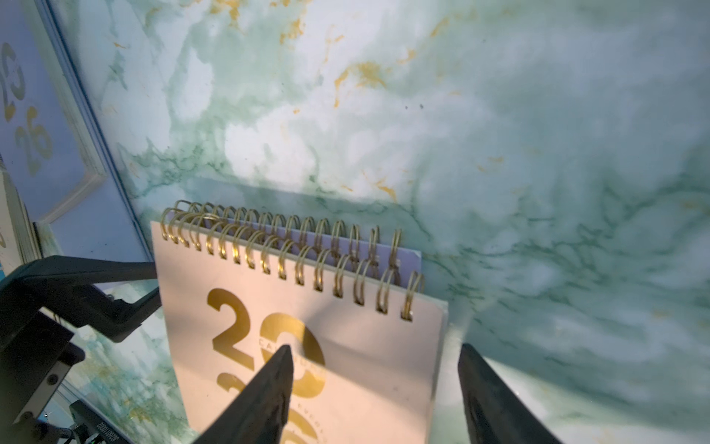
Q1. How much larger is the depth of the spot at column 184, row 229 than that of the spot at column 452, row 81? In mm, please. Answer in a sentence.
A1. Seen from the camera, the spot at column 184, row 229 lies further off than the spot at column 452, row 81 by about 31 millimeters.

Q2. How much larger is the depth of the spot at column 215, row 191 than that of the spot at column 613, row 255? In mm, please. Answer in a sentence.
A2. Seen from the camera, the spot at column 215, row 191 lies further off than the spot at column 613, row 255 by about 66 millimeters.

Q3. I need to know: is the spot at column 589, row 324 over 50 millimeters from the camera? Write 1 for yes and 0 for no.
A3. 1

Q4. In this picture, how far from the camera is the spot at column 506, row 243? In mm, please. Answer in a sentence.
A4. From the viewpoint of this photo, the spot at column 506, row 243 is 88 millimeters away.

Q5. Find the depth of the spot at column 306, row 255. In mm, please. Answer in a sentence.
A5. From the viewpoint of this photo, the spot at column 306, row 255 is 95 millimeters away.

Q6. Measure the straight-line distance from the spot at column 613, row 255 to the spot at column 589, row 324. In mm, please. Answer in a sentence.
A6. From the spot at column 613, row 255 to the spot at column 589, row 324 it is 23 millimeters.

